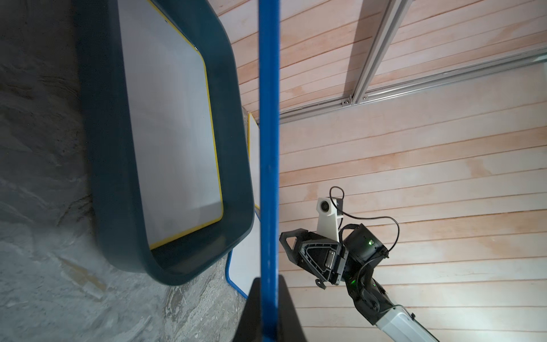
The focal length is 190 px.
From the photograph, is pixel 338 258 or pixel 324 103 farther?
pixel 324 103

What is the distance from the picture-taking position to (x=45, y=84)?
0.503 ft

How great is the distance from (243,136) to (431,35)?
20.91 inches

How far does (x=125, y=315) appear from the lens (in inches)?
7.27

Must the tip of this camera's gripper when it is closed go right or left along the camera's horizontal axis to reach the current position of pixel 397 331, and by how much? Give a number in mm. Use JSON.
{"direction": "right", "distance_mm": 255}

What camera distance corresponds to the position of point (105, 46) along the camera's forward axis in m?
0.145

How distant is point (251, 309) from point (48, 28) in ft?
0.842

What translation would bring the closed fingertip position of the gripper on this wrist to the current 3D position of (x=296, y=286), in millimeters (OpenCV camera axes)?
(112, 374, 685)

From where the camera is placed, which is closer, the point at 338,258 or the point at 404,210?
the point at 338,258

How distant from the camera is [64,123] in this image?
161 millimetres

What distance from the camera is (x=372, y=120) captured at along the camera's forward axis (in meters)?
0.723

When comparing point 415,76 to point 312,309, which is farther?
point 312,309

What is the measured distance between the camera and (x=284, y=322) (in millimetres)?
65

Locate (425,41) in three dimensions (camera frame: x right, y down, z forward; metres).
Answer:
(0.403, -0.322, 0.491)

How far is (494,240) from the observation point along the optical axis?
24.89 inches

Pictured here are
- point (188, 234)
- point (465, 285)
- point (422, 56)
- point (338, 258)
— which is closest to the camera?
point (188, 234)

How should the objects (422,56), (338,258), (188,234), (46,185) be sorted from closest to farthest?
(46,185), (188,234), (338,258), (422,56)

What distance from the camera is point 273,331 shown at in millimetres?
65

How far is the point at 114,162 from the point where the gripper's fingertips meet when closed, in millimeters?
141

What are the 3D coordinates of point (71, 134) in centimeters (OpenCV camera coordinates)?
(-17.0, -3.3, 16.5)

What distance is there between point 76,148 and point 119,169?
6.3 centimetres

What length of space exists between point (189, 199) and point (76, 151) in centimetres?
13.7

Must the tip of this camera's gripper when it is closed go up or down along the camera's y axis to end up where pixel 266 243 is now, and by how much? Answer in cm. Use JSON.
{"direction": "up", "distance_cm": 3.1}

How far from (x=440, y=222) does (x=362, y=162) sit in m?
0.319

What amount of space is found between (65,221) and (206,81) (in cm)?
30.1

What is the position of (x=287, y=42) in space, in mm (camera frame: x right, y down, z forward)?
(43, -274, 422)

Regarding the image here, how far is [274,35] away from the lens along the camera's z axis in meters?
0.049
